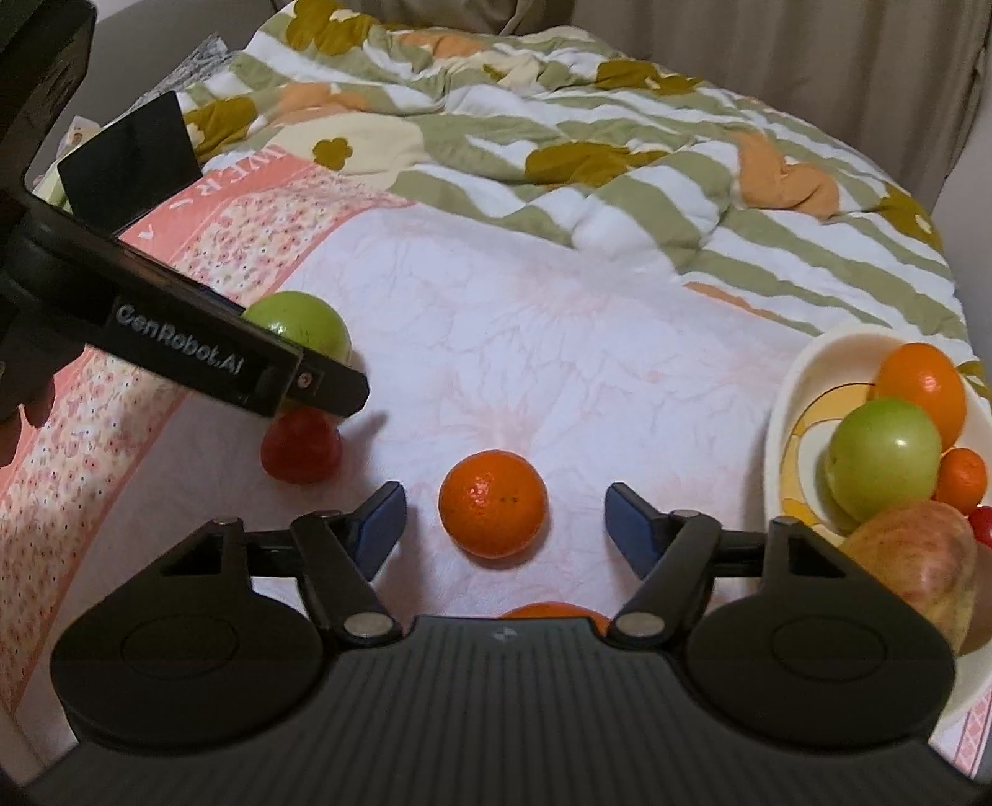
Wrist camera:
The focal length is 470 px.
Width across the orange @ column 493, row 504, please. approx. 3.7 cm
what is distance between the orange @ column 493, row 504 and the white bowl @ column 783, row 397 approx. 12.0 cm
